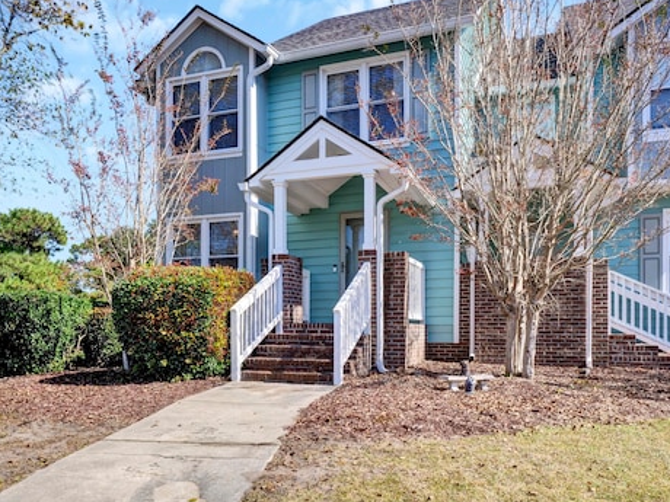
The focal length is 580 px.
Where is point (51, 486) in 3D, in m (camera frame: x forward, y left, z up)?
(4.51, 2.24, -1.87)

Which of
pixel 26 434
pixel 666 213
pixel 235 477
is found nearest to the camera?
pixel 235 477

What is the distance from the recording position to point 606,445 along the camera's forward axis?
5029 mm

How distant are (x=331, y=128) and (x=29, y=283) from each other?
1363 cm

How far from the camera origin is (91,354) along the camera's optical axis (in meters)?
11.7

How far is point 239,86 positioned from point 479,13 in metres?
5.98

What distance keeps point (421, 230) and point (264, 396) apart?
17.6 feet

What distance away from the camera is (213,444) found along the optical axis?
18.0 feet

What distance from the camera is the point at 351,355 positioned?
902 centimetres

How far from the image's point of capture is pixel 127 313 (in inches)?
346

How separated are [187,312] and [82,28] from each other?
4310mm

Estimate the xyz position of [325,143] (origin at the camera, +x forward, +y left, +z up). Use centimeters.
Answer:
(1000, 17, 186)

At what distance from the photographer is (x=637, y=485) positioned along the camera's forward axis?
4.14m

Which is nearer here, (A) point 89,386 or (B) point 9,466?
(B) point 9,466

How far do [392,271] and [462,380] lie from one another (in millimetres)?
2802

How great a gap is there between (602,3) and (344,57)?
5.62 metres

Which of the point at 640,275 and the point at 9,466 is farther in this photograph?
the point at 640,275

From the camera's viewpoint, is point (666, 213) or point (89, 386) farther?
point (666, 213)

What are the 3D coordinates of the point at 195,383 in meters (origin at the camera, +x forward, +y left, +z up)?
(8.42, 2.04, -1.95)

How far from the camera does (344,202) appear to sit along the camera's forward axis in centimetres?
1205

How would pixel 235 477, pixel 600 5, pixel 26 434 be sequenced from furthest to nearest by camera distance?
1. pixel 600 5
2. pixel 26 434
3. pixel 235 477

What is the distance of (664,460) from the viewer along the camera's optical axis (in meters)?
4.66

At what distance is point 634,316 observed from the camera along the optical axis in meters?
10.4
